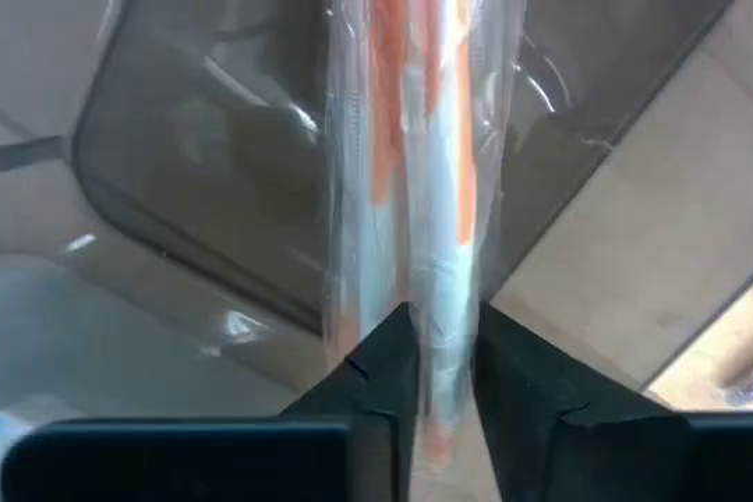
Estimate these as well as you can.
(1) Fingertips to the orange toothbrush at [439, 265]: how far, in millimetres? A rough figure will do.
Solution: about 24 millimeters
